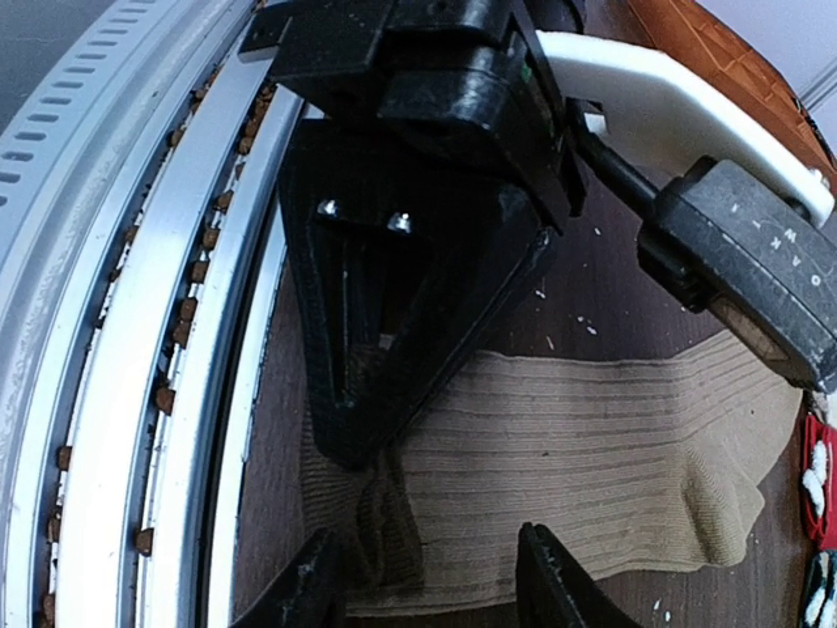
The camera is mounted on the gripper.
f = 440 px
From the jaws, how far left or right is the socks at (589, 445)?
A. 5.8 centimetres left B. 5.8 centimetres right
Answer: B
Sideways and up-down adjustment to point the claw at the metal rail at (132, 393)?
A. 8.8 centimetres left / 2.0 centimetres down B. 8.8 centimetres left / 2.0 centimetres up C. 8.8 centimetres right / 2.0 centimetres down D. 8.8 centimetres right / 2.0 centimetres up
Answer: B
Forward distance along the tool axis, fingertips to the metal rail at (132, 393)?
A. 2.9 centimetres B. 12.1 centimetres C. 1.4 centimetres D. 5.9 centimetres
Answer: A
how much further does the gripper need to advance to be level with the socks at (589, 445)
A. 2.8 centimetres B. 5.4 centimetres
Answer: B
